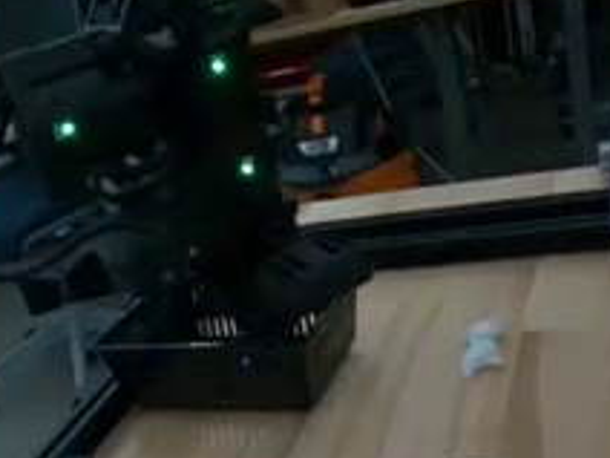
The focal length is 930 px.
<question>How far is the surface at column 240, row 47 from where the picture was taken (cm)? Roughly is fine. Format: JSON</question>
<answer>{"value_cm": 49}</answer>
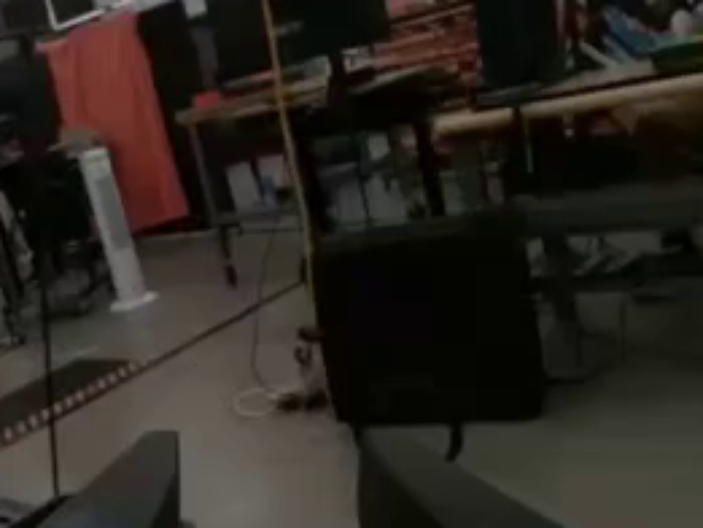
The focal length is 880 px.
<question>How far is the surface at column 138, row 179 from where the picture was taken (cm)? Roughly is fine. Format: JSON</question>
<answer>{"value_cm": 501}</answer>
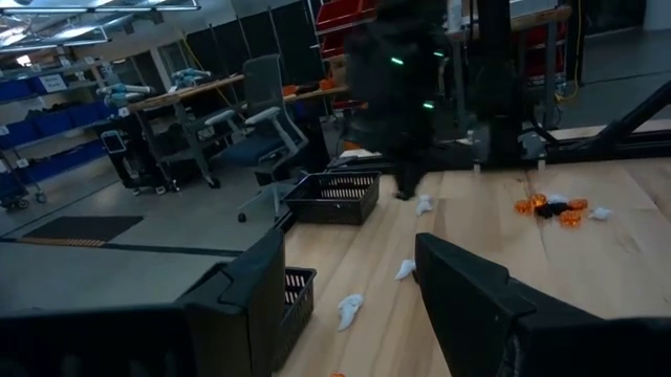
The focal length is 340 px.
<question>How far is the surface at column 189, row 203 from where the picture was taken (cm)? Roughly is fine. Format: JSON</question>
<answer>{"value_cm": 332}</answer>
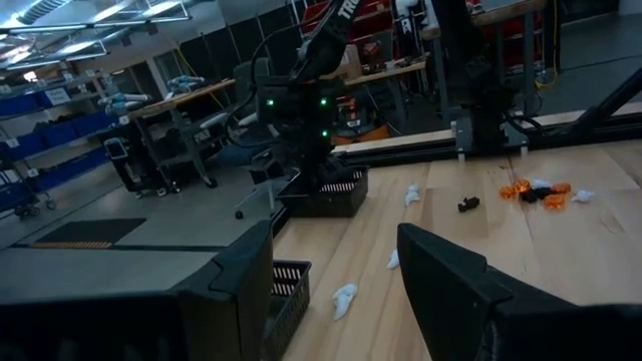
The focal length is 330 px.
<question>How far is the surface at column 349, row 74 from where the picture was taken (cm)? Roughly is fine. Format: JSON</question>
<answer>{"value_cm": 260}</answer>
